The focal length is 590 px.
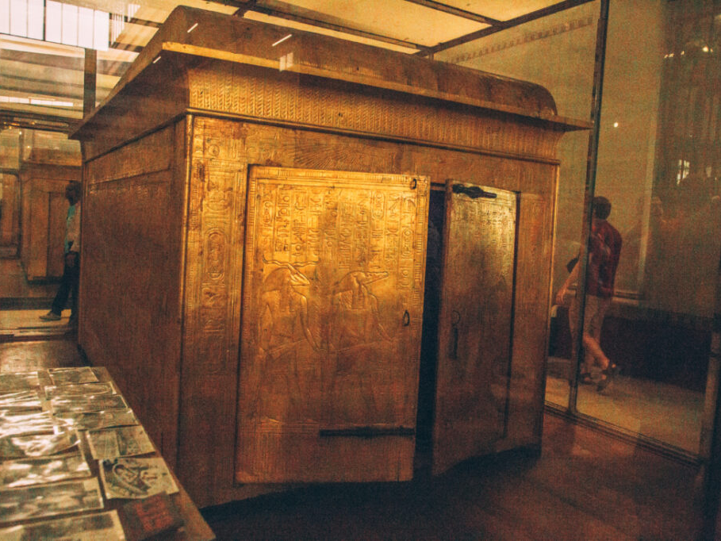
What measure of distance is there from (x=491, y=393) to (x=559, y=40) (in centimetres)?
289

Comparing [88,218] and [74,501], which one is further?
[88,218]

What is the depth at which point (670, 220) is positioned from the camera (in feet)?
14.6

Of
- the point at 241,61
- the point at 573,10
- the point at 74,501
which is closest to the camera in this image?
the point at 74,501

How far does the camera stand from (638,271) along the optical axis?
15.8 ft

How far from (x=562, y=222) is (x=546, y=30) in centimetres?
163

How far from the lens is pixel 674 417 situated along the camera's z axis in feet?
15.2

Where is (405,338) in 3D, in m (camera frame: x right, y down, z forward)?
(0.26, 0.39, 3.41)

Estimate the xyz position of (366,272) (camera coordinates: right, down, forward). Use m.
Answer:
(0.03, 0.01, 3.30)

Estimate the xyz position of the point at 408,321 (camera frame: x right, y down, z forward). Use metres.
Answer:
(0.28, 0.29, 3.40)

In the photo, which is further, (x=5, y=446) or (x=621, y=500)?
(x=621, y=500)

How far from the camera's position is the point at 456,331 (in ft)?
12.1

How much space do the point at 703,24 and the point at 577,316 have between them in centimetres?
232

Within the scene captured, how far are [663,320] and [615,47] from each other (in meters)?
2.17

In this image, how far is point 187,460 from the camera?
9.92 ft

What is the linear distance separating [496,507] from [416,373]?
90 centimetres

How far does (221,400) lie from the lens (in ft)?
10.1

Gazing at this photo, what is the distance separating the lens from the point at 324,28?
3778mm

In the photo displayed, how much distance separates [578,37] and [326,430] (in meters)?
3.71

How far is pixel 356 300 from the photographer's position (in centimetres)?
329

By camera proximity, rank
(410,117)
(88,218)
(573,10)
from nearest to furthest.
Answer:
1. (410,117)
2. (573,10)
3. (88,218)

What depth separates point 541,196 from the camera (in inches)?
161
